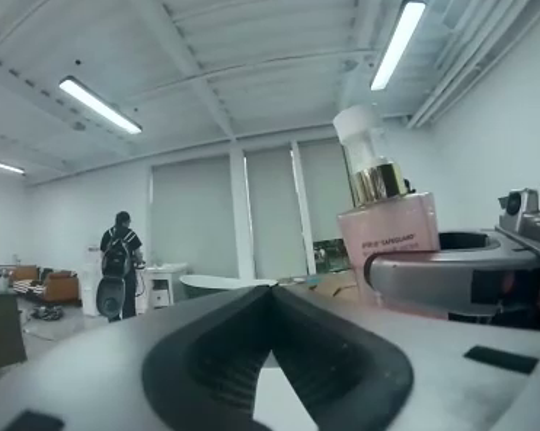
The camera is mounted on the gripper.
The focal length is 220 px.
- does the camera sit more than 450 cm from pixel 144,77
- No
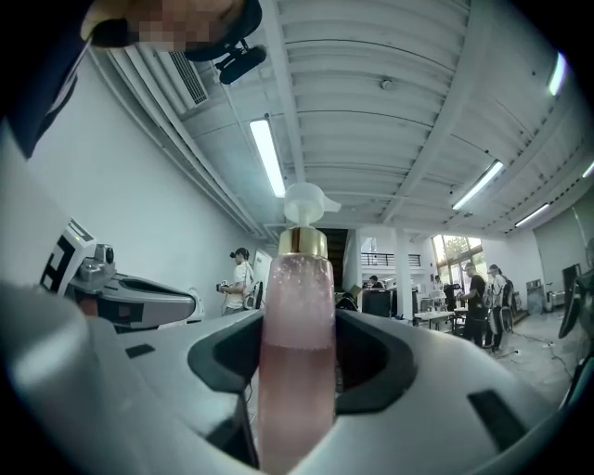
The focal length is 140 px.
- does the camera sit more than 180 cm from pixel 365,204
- Yes
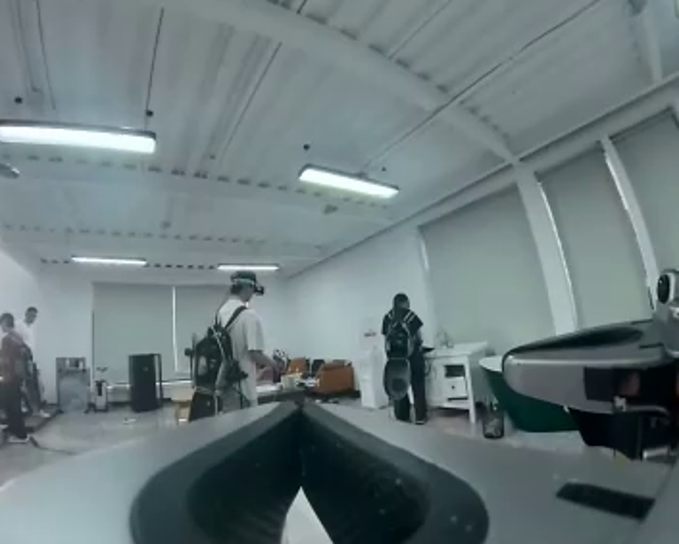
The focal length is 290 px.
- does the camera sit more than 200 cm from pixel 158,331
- Yes
